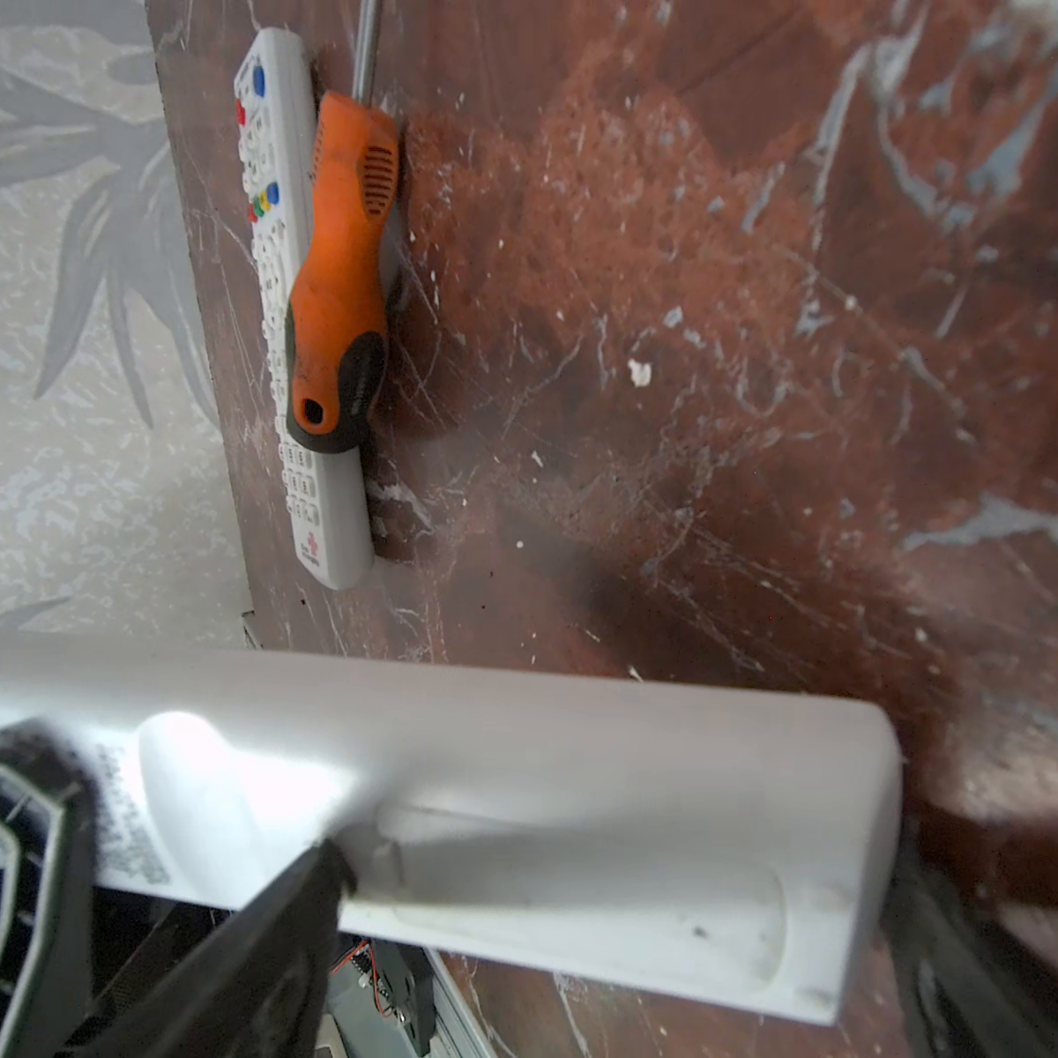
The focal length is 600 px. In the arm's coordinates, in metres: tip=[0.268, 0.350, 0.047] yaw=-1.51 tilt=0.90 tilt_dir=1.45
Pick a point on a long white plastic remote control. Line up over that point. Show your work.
Long white plastic remote control: pixel (556, 761)
Spot straight below the gripper: (596, 874)
Offset right in the picture ≈ -0.002 m
Offset up in the picture ≈ 0.022 m
Picture right, in the arm's axes = (cos(yaw), sin(yaw)) = (cos(-1.51), sin(-1.51)) = (0.061, -0.998)
Picture up, in the arm's axes = (-sin(yaw), cos(yaw)) = (0.998, 0.061)
Move = offset right × picture right + offset up × picture up = -0.002 × (0.061, -0.998) + 0.022 × (0.998, 0.061) = (0.022, 0.003) m
New position = tip + move = (0.268, 0.350) + (0.022, 0.003) = (0.290, 0.353) m
Distance to move = √(0.022² + 0.003²) = 0.022 m
Lined up already (within 0.02 m)? 0.022 ≥ 0.02, so no
